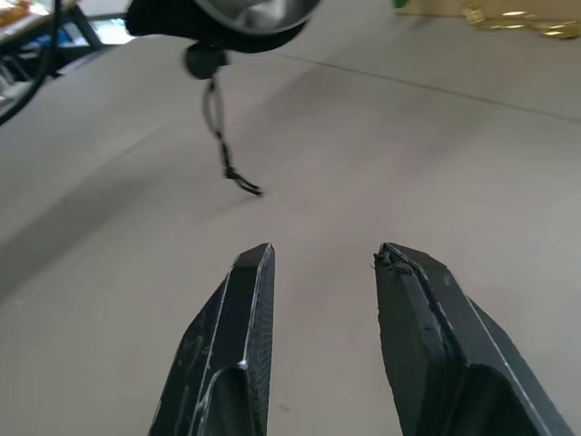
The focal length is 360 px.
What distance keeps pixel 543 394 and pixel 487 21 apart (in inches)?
12.25

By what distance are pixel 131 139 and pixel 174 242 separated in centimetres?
15.6

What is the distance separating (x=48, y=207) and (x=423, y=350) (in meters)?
0.31

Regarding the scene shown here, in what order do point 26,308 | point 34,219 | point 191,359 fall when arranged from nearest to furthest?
point 191,359
point 26,308
point 34,219

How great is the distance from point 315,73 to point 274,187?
13.7 cm

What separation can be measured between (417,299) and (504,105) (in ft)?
0.68

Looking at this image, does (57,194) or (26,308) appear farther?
(57,194)

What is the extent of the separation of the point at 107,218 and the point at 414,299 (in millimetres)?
239

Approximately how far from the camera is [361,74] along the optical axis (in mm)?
288

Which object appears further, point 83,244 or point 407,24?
point 407,24

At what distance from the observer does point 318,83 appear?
0.970 ft

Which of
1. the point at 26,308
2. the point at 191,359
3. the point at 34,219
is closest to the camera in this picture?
the point at 191,359

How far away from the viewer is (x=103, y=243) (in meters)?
0.23

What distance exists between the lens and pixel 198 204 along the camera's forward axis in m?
0.23

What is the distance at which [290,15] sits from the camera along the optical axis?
0.496ft

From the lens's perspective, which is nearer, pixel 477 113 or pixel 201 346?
pixel 201 346

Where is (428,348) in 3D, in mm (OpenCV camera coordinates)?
(25, 23, 62)

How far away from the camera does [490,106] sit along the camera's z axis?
22.3 centimetres

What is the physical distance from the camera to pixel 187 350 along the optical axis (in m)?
0.06

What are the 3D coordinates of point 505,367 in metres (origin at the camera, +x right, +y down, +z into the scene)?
(0.036, 0.024, 0.058)

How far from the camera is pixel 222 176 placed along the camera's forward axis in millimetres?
245

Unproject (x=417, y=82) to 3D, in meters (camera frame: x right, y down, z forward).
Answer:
(0.095, -0.100, 0.261)

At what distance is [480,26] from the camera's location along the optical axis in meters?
0.28
